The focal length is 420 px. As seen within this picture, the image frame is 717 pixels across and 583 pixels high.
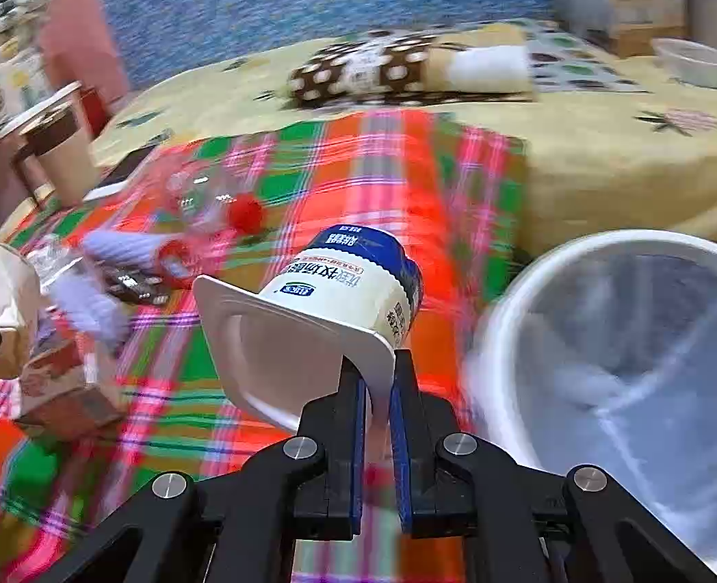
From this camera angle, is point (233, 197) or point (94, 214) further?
point (94, 214)

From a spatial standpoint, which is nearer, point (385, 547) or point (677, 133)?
point (385, 547)

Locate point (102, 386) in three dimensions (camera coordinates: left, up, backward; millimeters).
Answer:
(149, -58, -208)

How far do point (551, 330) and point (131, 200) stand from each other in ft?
1.47

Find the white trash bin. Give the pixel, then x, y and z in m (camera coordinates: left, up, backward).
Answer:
(663, 380), at (-0.264, -0.083, -0.290)

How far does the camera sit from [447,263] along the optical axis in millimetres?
285

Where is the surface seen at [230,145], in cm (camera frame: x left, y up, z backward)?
(15.2, 17.0, -45.8)

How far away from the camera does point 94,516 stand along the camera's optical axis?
0.17 m

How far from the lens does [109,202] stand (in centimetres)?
44.0

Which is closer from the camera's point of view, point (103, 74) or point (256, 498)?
point (256, 498)

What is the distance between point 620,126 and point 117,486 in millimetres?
753

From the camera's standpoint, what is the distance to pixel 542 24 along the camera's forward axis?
3.643 feet

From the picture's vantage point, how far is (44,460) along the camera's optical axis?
0.641ft

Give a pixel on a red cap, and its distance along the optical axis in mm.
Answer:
[245,214], 304 mm

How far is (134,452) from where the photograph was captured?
0.20 meters

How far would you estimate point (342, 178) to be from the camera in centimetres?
35.8

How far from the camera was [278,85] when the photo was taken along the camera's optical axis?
996mm

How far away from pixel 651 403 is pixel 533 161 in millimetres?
363

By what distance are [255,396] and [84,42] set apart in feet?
5.94

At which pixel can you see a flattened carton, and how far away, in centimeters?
[65,394], 19.6 centimeters

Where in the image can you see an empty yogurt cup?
(335, 302)
